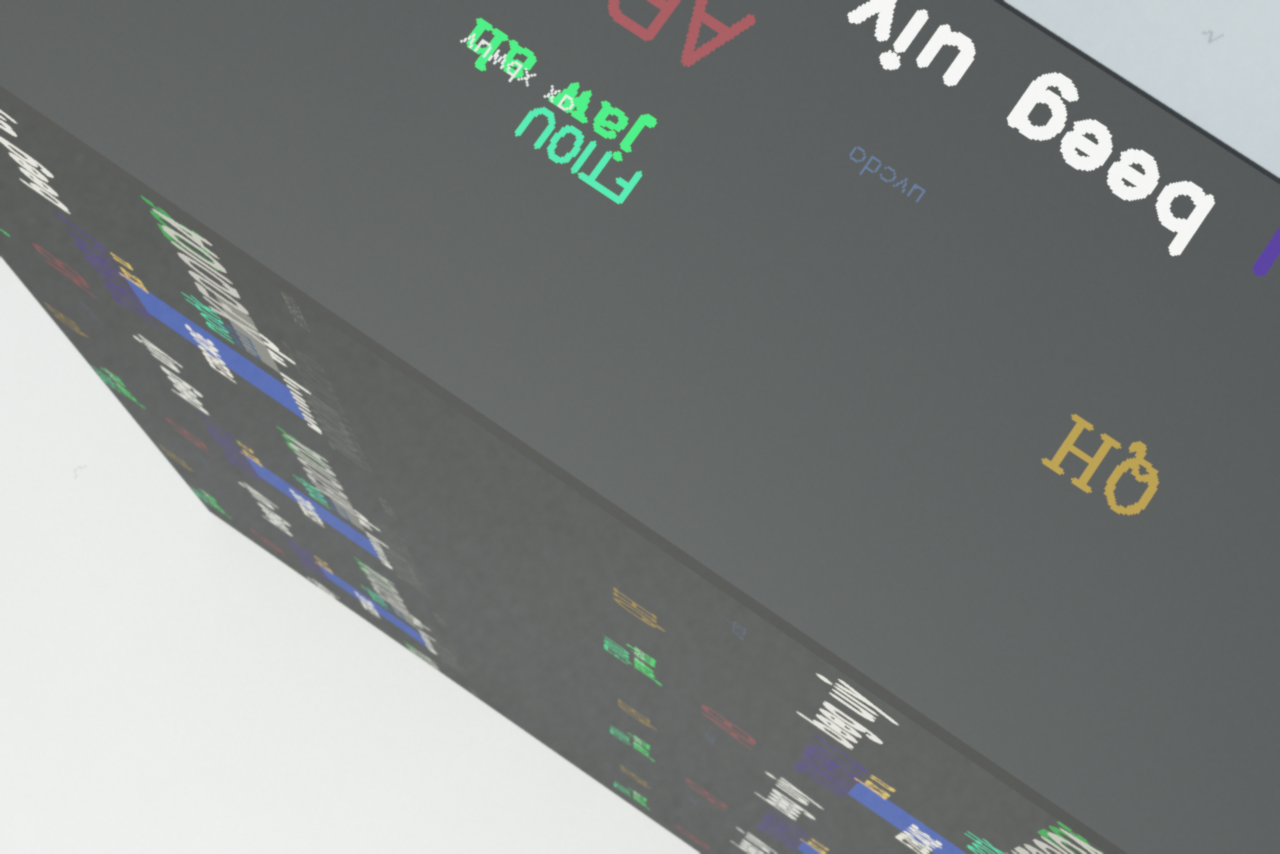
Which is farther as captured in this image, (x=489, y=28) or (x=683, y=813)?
(x=683, y=813)

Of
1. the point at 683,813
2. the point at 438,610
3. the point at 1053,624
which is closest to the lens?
the point at 1053,624

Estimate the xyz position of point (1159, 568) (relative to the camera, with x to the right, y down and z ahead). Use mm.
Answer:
(42, 11, 225)

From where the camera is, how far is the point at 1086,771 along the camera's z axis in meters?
0.221

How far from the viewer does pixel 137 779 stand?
1.671 feet

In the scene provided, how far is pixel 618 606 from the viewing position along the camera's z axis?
10.77 inches

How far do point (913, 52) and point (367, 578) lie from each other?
213 millimetres

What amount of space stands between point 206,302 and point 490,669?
17.9 cm

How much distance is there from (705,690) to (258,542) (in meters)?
0.233

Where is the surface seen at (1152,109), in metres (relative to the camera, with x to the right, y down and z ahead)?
(0.043, -0.027, 0.233)

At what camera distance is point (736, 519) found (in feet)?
0.740

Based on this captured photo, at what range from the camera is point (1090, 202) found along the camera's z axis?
0.231m

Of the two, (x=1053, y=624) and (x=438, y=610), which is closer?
(x=1053, y=624)

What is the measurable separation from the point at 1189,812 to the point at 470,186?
77mm

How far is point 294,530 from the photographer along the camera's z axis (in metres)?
0.436

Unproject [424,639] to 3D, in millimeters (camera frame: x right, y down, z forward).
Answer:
(-36, 36, 466)

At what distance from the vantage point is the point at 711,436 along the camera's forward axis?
0.227 metres

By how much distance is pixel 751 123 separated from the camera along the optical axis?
0.763ft

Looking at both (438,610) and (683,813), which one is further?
(683,813)

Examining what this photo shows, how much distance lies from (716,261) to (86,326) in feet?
0.488

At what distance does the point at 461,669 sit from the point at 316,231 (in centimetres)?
25.0

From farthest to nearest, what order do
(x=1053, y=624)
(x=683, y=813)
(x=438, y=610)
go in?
(x=683, y=813), (x=438, y=610), (x=1053, y=624)

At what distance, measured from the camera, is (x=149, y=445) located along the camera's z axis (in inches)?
20.57
